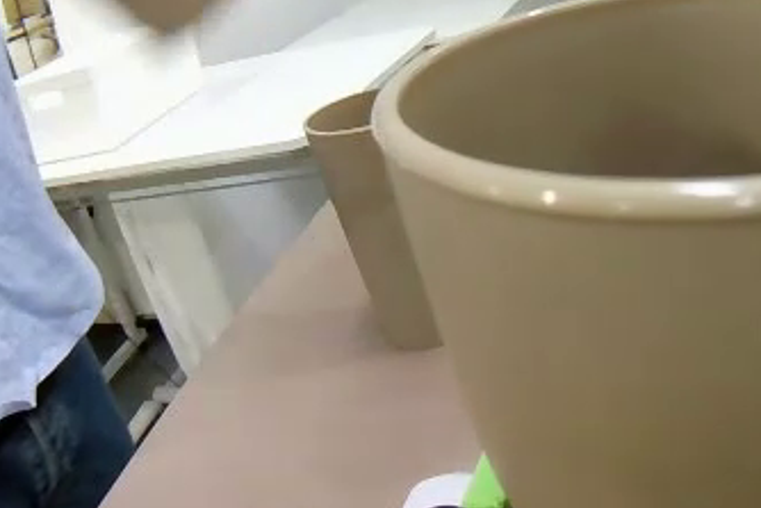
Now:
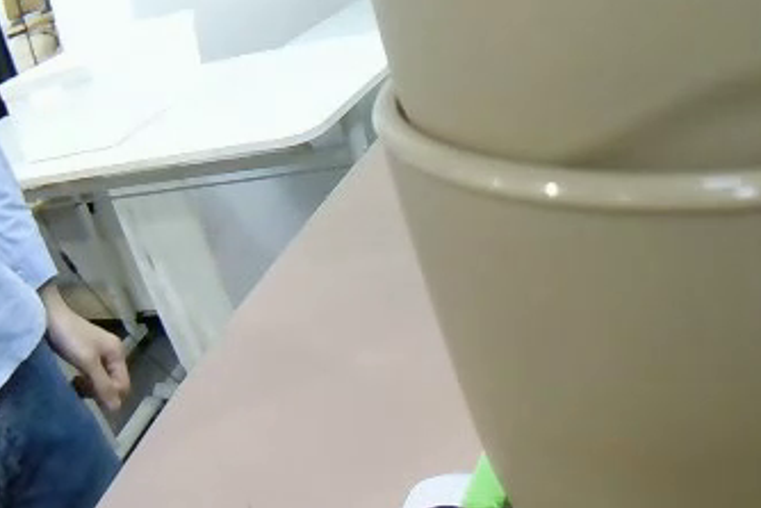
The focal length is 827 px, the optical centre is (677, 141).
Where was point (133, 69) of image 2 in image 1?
[133, 73]
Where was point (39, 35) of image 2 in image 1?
[39, 39]
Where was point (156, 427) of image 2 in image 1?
[155, 431]
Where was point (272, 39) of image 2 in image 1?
[272, 44]
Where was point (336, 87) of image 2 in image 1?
[335, 91]
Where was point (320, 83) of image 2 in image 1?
[319, 87]
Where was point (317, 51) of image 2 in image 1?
[317, 55]
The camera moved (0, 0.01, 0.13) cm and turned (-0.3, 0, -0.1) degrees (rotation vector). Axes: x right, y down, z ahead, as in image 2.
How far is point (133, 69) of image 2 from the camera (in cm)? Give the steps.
Same point in image 1: (133, 73)
Lens distortion: too large to triangulate
Depth ≈ 118.1 cm
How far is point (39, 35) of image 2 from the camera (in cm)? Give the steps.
Same point in image 1: (39, 39)
Lens distortion: too large to triangulate
Depth ≈ 236.3 cm
